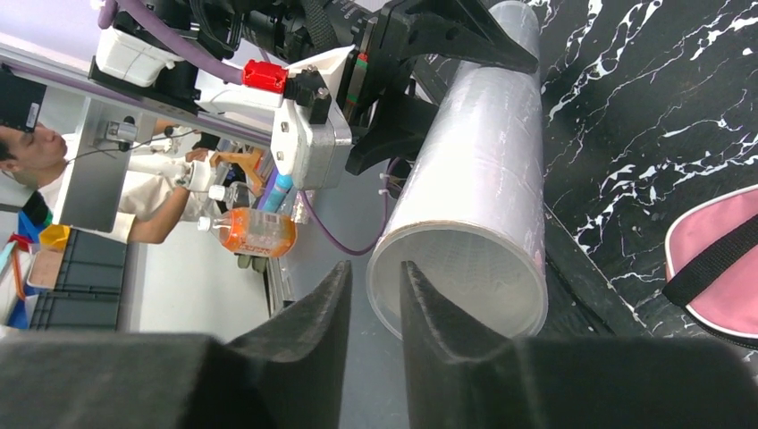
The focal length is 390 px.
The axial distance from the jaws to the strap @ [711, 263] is 71 mm.
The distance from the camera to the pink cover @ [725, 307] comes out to 267 mm.
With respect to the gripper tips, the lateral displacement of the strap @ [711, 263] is 237 mm to the right.
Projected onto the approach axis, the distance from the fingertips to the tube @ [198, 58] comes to 92 mm.
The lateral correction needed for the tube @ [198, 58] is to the left.
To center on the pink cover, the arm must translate right.
